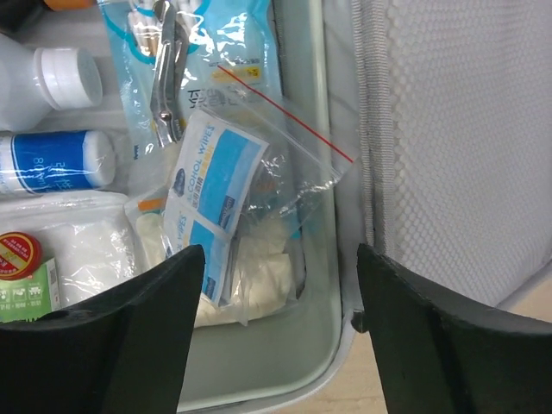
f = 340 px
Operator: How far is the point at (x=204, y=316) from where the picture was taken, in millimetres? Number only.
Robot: 220
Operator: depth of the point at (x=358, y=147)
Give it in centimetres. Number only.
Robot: 13.6
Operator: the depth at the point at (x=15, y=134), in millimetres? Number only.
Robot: 172
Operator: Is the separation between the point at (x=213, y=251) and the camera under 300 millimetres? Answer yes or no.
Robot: Yes.
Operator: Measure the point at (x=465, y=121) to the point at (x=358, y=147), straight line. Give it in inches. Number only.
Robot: 2.3
